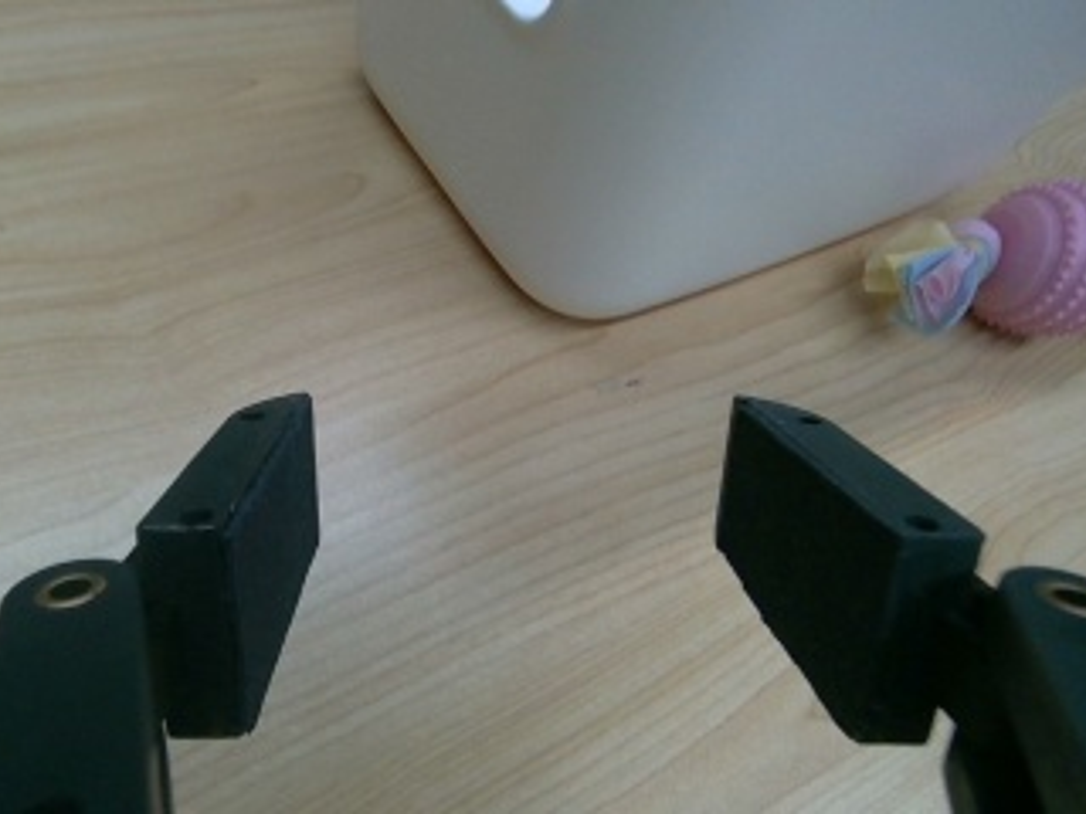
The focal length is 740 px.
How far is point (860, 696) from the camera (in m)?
0.072
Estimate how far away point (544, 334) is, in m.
0.245
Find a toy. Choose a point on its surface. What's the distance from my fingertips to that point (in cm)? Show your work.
Where the fingertips would meet: at (515, 449), depth ~ 11.2 cm
Toy: at (1053, 262), depth ~ 25.2 cm
Ahead = object depth - fingertip depth = 25.2 - 11.2 = 14.0 cm
Right of the fingertips ~ 20.0 cm
Down from the fingertips ~ -5.6 cm
Straight-line distance = sqrt(ahead**2 + right**2 + down**2) = sqrt(14.0**2 + 20.0**2 + (-5.6)**2) = 25.0 cm
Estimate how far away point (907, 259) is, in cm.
25.5
